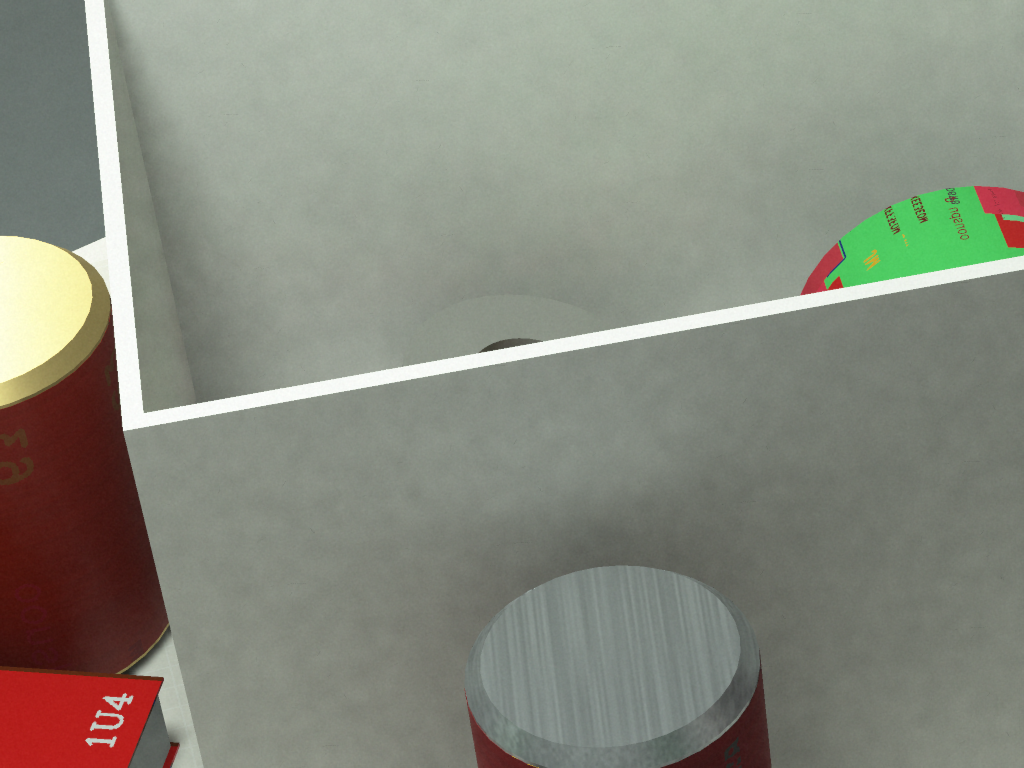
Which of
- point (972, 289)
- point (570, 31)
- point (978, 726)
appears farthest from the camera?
point (570, 31)

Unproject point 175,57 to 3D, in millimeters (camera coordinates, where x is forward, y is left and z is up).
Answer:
(988, 91, 88)

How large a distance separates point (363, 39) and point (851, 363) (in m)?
0.22

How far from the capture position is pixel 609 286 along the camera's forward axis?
1.06 metres

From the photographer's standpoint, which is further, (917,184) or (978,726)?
(917,184)

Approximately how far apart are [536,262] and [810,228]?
80 mm

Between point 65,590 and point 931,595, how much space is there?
0.24 meters

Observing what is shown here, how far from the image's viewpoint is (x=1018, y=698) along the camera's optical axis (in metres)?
0.91

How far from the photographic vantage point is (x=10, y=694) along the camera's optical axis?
3.170 feet

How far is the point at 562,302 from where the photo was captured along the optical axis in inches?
39.89

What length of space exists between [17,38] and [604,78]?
6.070ft

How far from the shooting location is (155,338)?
0.92 m

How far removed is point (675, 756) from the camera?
2.591 ft

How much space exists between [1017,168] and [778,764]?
0.23 meters

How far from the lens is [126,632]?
99.4 centimetres

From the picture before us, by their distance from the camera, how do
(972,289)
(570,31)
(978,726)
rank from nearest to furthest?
(972,289) < (978,726) < (570,31)

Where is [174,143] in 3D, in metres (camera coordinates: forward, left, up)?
(1.005, 0.093, 0.066)

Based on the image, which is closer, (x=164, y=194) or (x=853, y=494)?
(x=853, y=494)

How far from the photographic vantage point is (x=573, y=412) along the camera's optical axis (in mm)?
830

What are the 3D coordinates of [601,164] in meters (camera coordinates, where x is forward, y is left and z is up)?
(1.029, -0.025, 0.062)

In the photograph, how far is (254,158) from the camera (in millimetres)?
1012

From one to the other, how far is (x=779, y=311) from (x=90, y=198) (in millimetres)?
1852

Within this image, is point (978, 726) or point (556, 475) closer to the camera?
point (556, 475)
